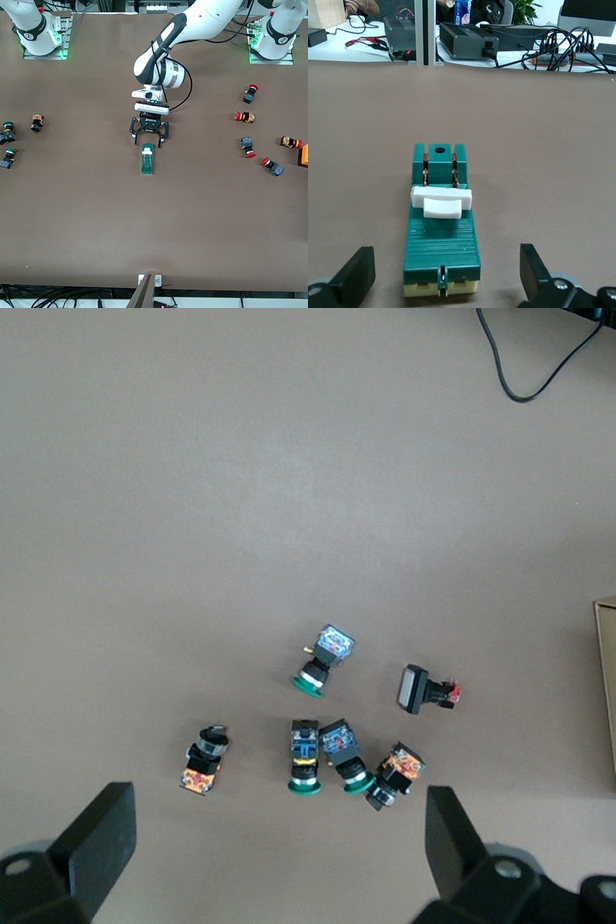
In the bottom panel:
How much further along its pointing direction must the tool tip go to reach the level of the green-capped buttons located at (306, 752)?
36.7 cm.

